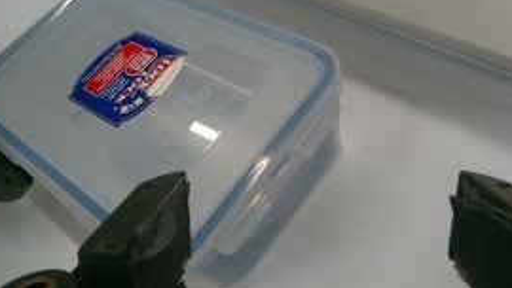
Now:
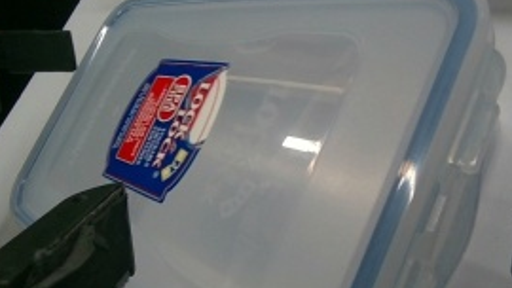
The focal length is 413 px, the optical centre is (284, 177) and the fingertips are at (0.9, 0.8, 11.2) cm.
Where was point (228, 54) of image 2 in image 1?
[187, 46]
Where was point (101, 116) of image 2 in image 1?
[73, 54]
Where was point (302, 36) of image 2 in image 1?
[238, 54]
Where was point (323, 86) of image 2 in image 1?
[241, 88]
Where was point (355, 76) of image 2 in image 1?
[262, 88]
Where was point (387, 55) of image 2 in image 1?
[283, 83]
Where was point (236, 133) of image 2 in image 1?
[181, 98]
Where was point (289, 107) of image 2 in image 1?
[217, 94]
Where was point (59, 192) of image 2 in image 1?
[19, 101]
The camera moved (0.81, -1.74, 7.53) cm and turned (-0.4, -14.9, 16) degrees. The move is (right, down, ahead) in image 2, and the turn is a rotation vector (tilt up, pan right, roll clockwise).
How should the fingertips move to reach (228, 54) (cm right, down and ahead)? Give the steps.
In image 1: (187, 46)
Lens distortion: small
Corrected for the turn = (187, 46) rotated by (0.4, 14.9, -16) degrees = (263, 64)
Parallax in x = 263 - 228 = 35 px
Pixels from centre = 263 - 284 = -21 px
Depth = (focal length · move right - pixels from centre · move ahead) / parallax = (413 · 0.81 - (-21) · 7.53) / 35 = (334.53 - (-158.13)) / 35 = 492.66 / 35 = 14.1 cm
Right of the camera = (x - centre x) · depth / focal length = (228 - 284) · 14.1 / 413 = -1.9 cm
Down from the camera = (y - centre y) · depth / focal length = (54 - 177) · 14.1 / 413 = -4.2 cm
From the fingertips = (right, down, depth) - fingertips = (-1.9, -4.2, 14.1) - (0.9, 0.8, 11.2) = (-2.8, -5.0, 2.9) cm
Between the fingers? no
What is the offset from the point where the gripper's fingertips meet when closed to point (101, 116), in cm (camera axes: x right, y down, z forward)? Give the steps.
In image 1: (73, 54)
Lens distortion: small
Corrected for the turn = (73, 54) rotated by (0.4, 14.9, -16) degrees = (171, 106)
Parallax in x = 171 - 101 = 70 px
Pixels from centre = 171 - 284 = -113 px
Depth = (focal length · move right - pixels from centre · move ahead) / parallax = (413 · 0.81 - (-113) · 7.53) / 70 = (334.53 - (-850.89)) / 70 = 1185.42 / 70 = 16.9 cm
Right of the camera = (x - centre x) · depth / focal length = (101 - 284) · 16.9 / 413 = -7.5 cm
Down from the camera = (y - centre y) · depth / focal length = (116 - 177) · 16.9 / 413 = -2.5 cm
From the fingertips = (right, down, depth) - fingertips = (-7.5, -2.5, 16.9) - (0.9, 0.8, 11.2) = (-8.4, -3.3, 5.7) cm
Between the fingers? no
